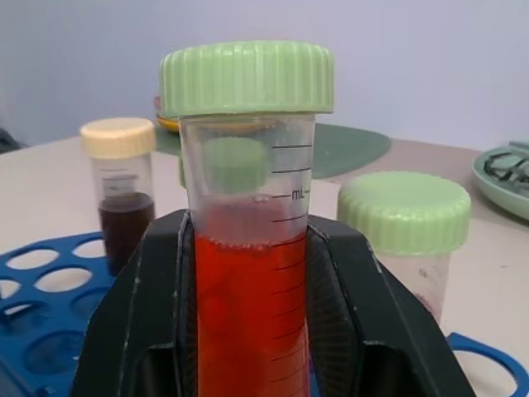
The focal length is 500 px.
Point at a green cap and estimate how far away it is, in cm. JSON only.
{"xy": [410, 213], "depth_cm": 10.1}
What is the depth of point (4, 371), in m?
0.19
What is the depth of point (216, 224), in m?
0.09
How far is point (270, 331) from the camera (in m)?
0.10
